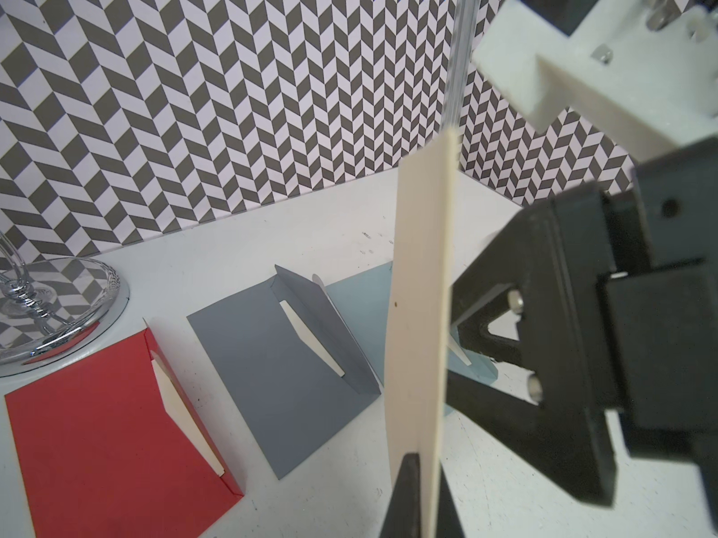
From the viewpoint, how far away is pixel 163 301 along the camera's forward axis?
414 millimetres

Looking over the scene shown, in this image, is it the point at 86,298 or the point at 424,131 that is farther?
the point at 424,131

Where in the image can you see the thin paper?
(419, 325)

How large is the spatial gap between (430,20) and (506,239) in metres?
0.69

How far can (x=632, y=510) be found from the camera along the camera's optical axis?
0.709 ft

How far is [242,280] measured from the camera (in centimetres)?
43.8

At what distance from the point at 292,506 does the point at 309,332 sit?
6.40 inches

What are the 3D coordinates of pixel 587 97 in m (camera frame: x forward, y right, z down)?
(0.090, 0.073, -0.052)

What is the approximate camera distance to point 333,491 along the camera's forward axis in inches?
9.84

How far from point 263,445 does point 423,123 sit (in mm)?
680

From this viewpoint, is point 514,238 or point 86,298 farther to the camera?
point 86,298

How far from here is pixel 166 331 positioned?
380 millimetres

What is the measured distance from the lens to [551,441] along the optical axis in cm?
6.5

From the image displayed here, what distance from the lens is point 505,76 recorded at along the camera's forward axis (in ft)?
0.33

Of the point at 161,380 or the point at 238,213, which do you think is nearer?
the point at 161,380

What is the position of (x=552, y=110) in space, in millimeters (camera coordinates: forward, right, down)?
(102, 70, -54)

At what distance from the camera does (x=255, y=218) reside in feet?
1.78

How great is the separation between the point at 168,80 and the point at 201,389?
1.238 feet
